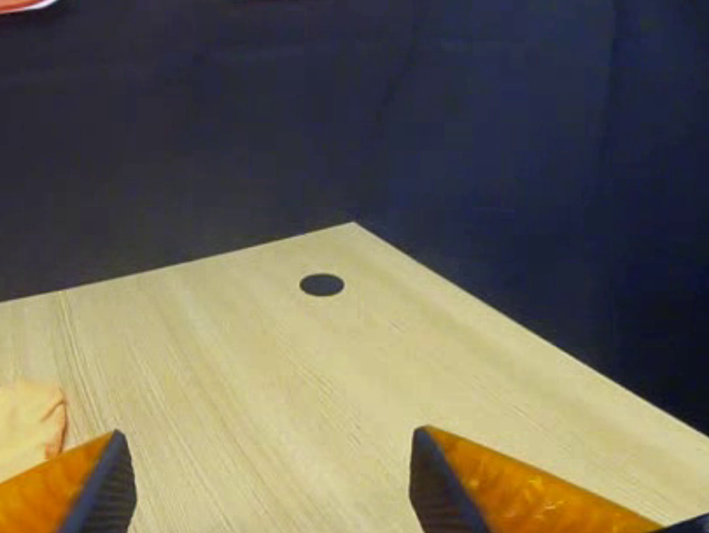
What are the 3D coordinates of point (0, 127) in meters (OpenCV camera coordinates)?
(-0.353, -0.154, 0.469)

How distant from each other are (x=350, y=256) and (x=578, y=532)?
637 mm

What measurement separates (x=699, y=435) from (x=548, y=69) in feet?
1.713

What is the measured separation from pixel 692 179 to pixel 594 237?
172 millimetres

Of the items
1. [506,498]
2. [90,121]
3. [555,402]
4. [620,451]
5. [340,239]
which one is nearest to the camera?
[506,498]

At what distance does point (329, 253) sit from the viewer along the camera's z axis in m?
0.735

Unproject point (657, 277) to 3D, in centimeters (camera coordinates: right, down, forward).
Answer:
(40.4, 2.8, 67.3)

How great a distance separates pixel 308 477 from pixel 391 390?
0.126 metres

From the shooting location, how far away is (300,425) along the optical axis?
440 millimetres

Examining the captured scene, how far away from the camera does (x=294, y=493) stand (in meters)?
0.371

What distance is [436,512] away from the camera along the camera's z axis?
0.409 feet

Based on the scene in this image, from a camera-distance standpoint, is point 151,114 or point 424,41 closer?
point 151,114

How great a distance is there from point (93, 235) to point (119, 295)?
8.7cm

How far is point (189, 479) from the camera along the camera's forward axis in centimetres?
37.6

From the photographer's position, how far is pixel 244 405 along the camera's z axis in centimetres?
45.8

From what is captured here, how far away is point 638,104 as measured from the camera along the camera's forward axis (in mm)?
617

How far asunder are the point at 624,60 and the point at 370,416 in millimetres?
554

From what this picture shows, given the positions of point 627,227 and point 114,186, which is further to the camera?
point 627,227

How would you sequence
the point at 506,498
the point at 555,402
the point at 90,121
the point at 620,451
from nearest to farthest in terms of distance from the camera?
1. the point at 506,498
2. the point at 620,451
3. the point at 555,402
4. the point at 90,121

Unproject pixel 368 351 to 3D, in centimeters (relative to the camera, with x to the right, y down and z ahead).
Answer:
(1.5, 9.2, 53.5)

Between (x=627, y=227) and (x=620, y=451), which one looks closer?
(x=620, y=451)

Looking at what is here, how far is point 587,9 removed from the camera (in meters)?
0.601

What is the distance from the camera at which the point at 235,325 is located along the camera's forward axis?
1.890ft
